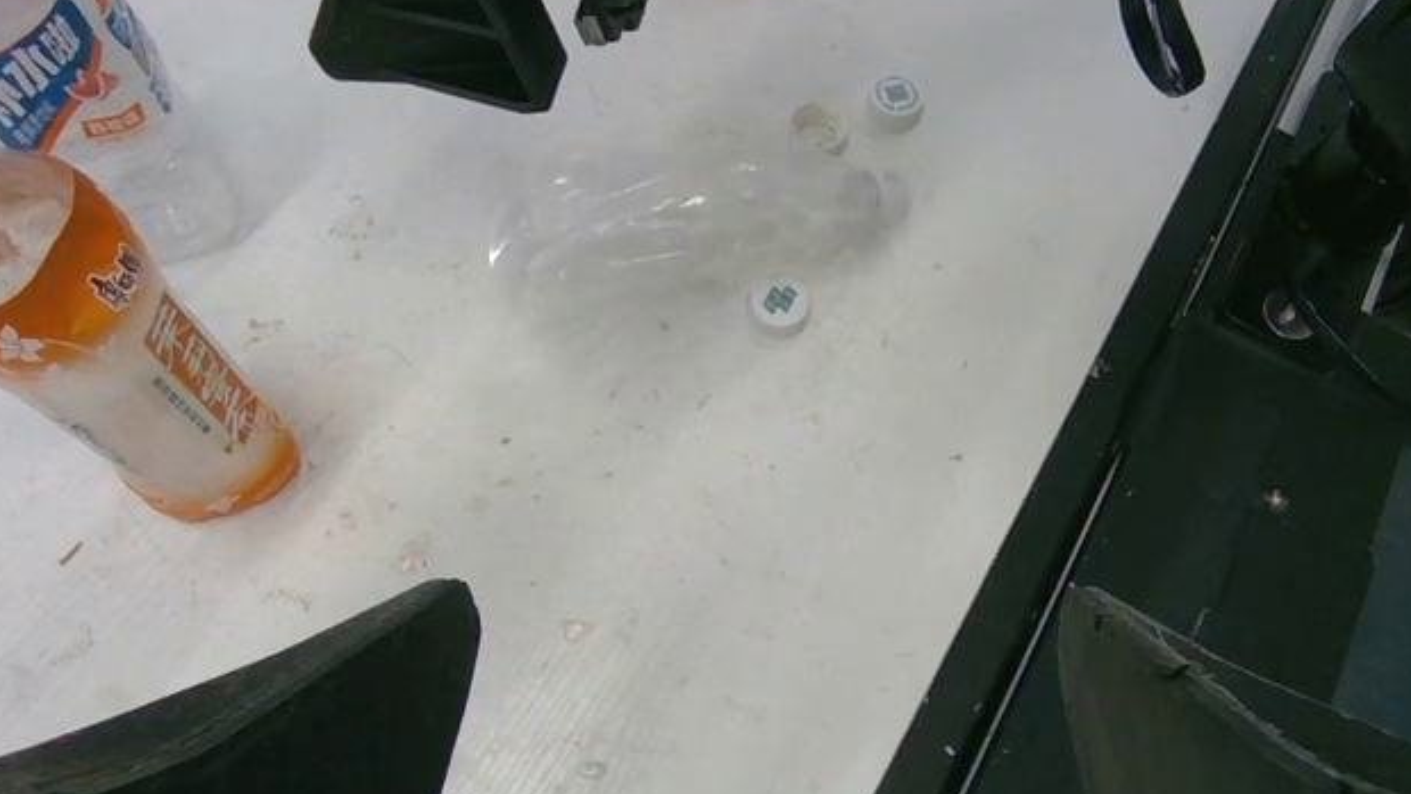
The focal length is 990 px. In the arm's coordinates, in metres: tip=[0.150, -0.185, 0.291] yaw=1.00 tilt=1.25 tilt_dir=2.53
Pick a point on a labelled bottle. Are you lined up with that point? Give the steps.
Labelled bottle: at (10, 265)
Spot straight below the gripper: (697, 770)
Error right in the picture ≈ -0.197 m
Error up in the picture ≈ 0.111 m
Picture right, in the arm's axes = (cos(yaw), sin(yaw)) = (cos(1.00), sin(1.00)) = (0.540, 0.841)
Picture up, in the arm's axes = (-sin(yaw), cos(yaw)) = (-0.841, 0.540)
Move = error right * picture right + error up * picture up = -0.197 * (0.540, 0.841) + 0.111 * (-0.841, 0.540) = (-0.200, -0.106) m
New position = tip + move = (0.150, -0.185) + (-0.200, -0.106) = (-0.050, -0.291) m
Length of the move = sqrt((-0.200)^2 + (-0.106)^2) = 0.226 m
Lined up (within 0.02 m)? 0.226 >= 0.02, so no
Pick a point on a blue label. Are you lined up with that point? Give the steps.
Blue label: at (21, 103)
Spot straight below the gripper: (697, 770)
Error right in the picture ≈ -0.261 m
Error up in the picture ≈ 0.219 m
Picture right, in the arm's axes = (cos(yaw), sin(yaw)) = (cos(1.00), sin(1.00)) = (0.540, 0.841)
Picture up, in the arm's axes = (-sin(yaw), cos(yaw)) = (-0.841, 0.540)
Move = error right * picture right + error up * picture up = -0.261 * (0.540, 0.841) + 0.219 * (-0.841, 0.540) = (-0.325, -0.101) m
New position = tip + move = (0.150, -0.185) + (-0.325, -0.101) = (-0.175, -0.286) m
Length of the move = sqrt((-0.325)^2 + (-0.101)^2) = 0.340 m
Lined up (within 0.02 m)? 0.340 >= 0.02, so no
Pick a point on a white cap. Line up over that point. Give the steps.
White cap: at (779, 303)
Spot straight below the gripper: (697, 770)
Error right in the picture ≈ 0.030 m
Error up in the picture ≈ 0.224 m
Picture right, in the arm's axes = (cos(yaw), sin(yaw)) = (cos(1.00), sin(1.00)) = (0.540, 0.841)
Picture up, in the arm's axes = (-sin(yaw), cos(yaw)) = (-0.841, 0.540)
Move = error right * picture right + error up * picture up = 0.030 * (0.540, 0.841) + 0.224 * (-0.841, 0.540) = (-0.172, 0.146) m
New position = tip + move = (0.150, -0.185) + (-0.172, 0.146) = (-0.022, -0.039) m
Length of the move = sqrt((-0.172)^2 + 0.146^2) = 0.226 m
Lined up before moving (within 0.02 m)? 0.226 >= 0.02, so no
